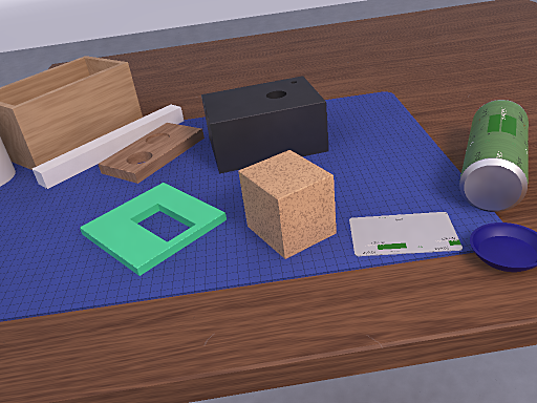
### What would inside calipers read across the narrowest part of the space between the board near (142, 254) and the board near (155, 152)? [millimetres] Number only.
37

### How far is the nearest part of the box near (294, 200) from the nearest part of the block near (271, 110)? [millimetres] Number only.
92

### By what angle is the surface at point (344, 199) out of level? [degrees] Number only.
0

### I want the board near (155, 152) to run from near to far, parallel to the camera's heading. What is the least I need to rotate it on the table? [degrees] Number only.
36

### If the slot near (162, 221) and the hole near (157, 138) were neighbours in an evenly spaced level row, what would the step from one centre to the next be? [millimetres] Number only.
182

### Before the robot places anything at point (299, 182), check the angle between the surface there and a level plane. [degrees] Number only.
1

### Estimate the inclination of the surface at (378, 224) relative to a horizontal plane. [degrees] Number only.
0

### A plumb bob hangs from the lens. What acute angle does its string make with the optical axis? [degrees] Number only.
57

